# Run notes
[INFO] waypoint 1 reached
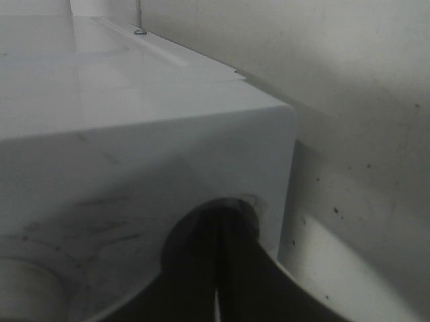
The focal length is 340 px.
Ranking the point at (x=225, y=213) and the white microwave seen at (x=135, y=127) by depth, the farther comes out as the point at (x=225, y=213).
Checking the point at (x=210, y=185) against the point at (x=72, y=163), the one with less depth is the point at (x=72, y=163).
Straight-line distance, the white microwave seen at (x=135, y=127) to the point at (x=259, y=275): 4.6cm.
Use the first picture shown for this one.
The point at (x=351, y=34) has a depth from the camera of 10.6cm.
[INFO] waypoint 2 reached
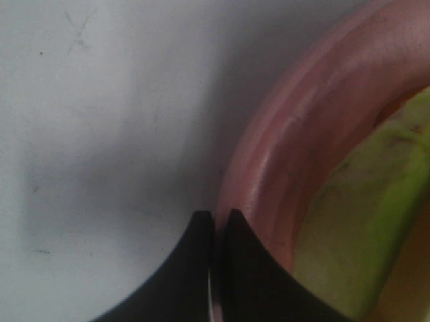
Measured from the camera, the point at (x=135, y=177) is 13.0cm away.
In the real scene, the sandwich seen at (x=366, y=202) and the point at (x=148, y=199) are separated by 8.4cm, point to point.
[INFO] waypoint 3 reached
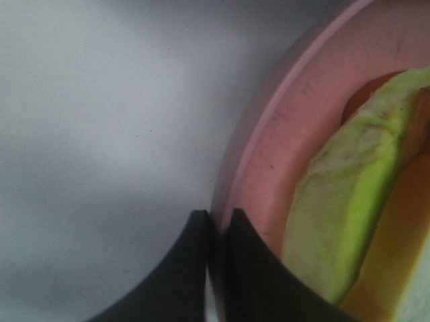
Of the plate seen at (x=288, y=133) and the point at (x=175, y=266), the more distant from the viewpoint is the plate seen at (x=288, y=133).
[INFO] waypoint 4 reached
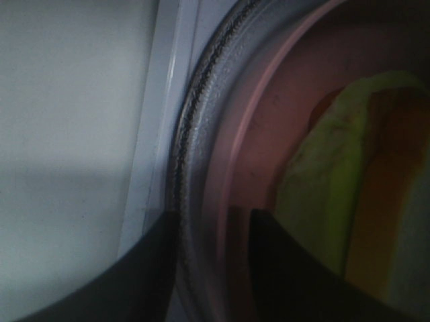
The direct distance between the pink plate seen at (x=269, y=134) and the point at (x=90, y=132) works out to 9.2cm.
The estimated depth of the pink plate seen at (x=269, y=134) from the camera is 15.2cm.
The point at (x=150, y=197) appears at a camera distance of 14.1cm.
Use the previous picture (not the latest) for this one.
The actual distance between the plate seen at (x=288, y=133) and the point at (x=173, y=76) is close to 10.8cm.
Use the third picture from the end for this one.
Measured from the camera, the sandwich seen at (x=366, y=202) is 12.8cm away.
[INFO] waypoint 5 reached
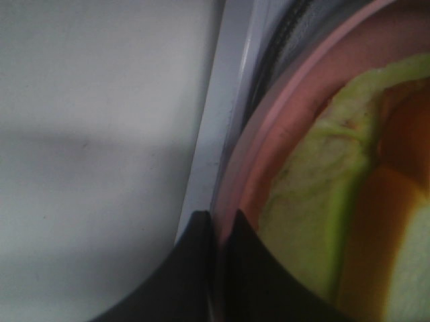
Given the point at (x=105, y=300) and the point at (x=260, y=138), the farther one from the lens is the point at (x=105, y=300).
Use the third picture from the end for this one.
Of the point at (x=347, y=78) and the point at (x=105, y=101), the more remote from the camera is the point at (x=105, y=101).
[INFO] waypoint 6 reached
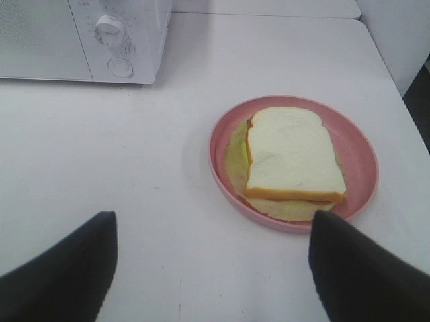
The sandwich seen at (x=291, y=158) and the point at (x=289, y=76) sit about 22.6cm from each other.
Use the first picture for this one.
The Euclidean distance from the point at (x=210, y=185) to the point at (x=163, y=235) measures 2.0cm.
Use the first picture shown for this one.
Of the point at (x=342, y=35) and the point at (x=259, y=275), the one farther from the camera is the point at (x=342, y=35).
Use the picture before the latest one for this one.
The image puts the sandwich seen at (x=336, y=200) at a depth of 11.7cm.
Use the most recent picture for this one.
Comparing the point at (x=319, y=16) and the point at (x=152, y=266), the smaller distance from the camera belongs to the point at (x=152, y=266).
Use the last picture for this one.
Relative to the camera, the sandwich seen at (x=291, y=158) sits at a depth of 39.2cm.
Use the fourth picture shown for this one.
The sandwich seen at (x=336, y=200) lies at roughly 15.3cm from the camera.
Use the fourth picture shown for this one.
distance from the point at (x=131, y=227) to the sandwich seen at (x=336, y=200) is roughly 9.4cm
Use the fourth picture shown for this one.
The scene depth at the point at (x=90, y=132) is 17.5cm.
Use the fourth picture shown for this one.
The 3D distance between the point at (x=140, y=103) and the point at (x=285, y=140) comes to 8.3cm.
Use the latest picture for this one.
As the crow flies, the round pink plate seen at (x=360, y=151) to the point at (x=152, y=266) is 29.9cm.
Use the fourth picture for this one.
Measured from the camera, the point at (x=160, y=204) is 14.2cm away.
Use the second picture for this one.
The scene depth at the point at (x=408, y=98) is 13.0cm.
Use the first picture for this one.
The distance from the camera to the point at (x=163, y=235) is 9.9cm.
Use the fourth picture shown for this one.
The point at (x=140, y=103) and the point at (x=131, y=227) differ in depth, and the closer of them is the point at (x=131, y=227).
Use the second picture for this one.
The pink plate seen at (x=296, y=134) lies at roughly 13.1cm from the camera.
